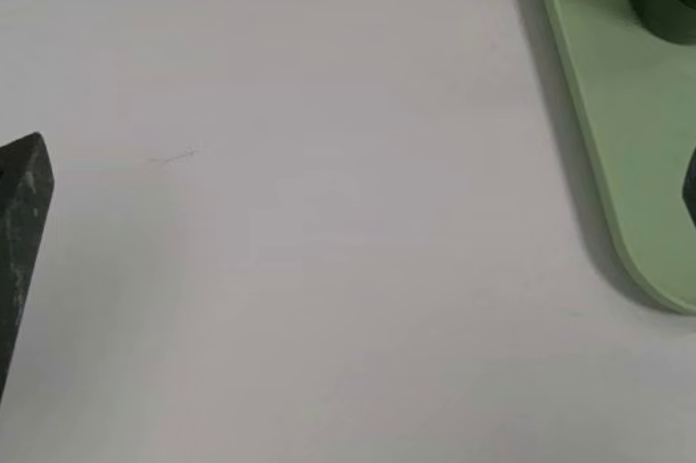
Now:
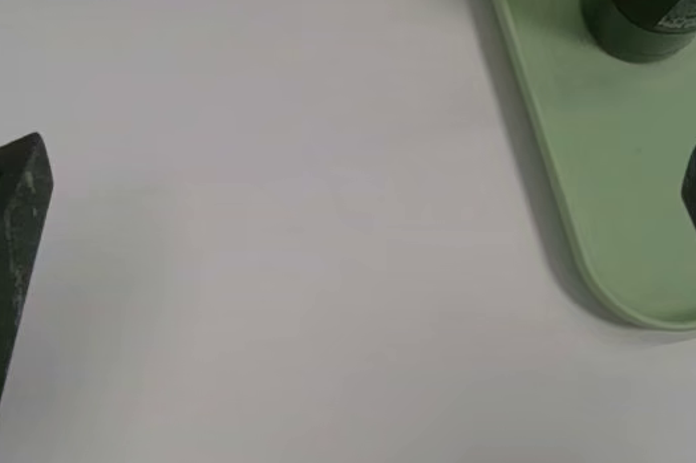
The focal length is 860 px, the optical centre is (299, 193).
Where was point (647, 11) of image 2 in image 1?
out of view
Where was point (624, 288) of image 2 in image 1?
[664, 275]
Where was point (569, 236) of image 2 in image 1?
[608, 220]
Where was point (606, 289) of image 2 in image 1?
[645, 275]
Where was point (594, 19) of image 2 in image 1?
out of view
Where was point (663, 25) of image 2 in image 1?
out of view
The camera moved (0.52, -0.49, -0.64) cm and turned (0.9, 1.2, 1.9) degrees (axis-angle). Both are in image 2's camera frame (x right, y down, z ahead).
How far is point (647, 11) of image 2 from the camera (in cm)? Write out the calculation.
In image 1: out of view, so can't triangulate
Estimated depth ≈ 30.8 cm
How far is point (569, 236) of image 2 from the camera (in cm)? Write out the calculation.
In image 1: (608, 220)
Lens distortion: small
With the camera's turn undone = (608, 220) rotated by (-0.9, -1.2, -1.9) degrees = (589, 223)
Parallax in x = 589 − 569 = 20 px
Pixels from centre = 589 − 299 = 290 px
Depth = (focal length × move right − pixels from centre × move ahead) / parallax = (860 × 0.52 − 290 × (-0.64)) / 20 = (447.2 − (-185.6)) / 20 = 632.8 / 20 = 31.6 cm
